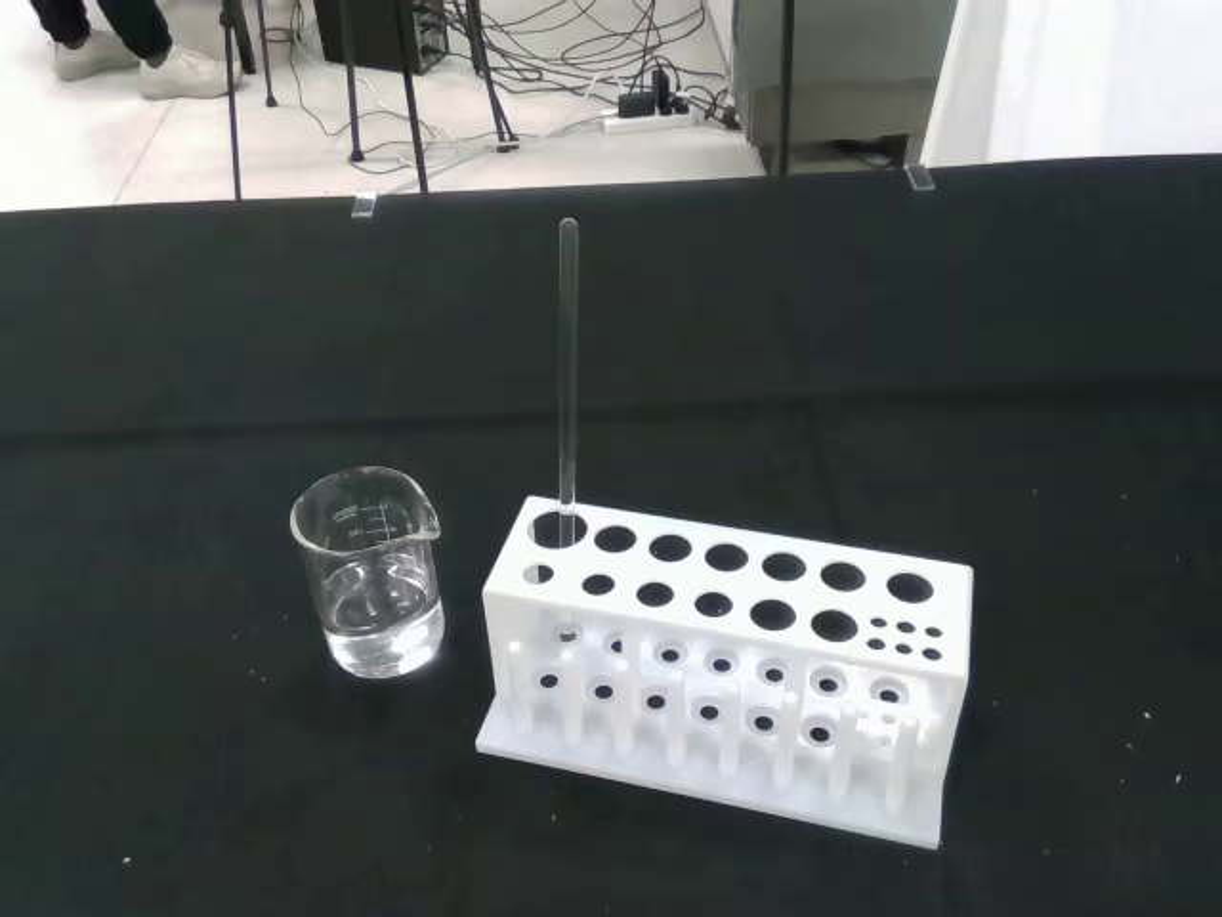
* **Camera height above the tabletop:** 0.500 m.
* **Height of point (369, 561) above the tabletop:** 0.089 m.
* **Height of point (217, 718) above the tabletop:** 0.000 m.
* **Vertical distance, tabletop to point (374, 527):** 0.057 m.
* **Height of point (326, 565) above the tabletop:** 0.090 m.
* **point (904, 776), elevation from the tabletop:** 0.024 m.
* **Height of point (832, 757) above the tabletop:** 0.022 m.
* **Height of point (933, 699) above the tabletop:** 0.070 m.
